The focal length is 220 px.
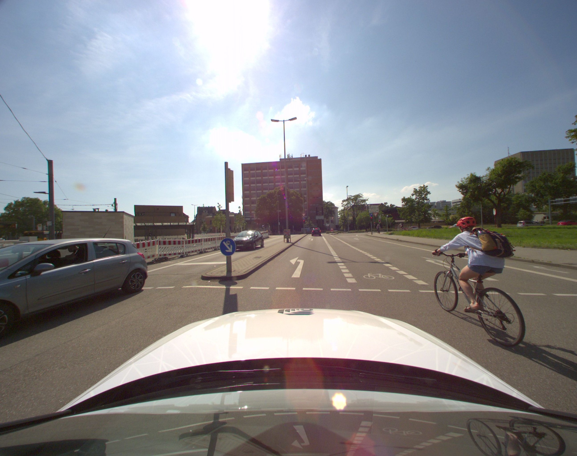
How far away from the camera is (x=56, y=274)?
3876 millimetres

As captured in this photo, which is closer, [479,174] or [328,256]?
[328,256]

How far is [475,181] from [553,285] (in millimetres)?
39855

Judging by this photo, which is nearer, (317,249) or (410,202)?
(317,249)

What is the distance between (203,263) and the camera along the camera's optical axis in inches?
398

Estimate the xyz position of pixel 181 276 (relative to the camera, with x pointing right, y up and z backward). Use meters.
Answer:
(-3.83, -1.68, -7.42)

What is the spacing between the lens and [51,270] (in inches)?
153

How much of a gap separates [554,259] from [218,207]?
33727 millimetres

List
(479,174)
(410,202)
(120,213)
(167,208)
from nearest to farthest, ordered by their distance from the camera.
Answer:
(120,213)
(479,174)
(167,208)
(410,202)

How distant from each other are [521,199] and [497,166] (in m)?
65.0

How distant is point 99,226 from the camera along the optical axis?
12910 millimetres

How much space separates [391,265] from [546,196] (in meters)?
95.9

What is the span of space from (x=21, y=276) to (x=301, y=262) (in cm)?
755

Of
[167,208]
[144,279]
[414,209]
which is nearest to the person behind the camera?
[144,279]

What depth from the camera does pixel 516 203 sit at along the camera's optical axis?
252ft

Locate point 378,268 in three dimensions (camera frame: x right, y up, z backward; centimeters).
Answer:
(313, -150, -785)

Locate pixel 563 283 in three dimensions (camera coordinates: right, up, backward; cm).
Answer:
(702, -144, -559)

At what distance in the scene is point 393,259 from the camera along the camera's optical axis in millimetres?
10191

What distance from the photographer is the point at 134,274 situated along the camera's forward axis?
18.0 ft

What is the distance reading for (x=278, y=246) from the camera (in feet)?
53.2

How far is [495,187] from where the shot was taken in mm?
33145

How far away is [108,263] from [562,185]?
10434cm
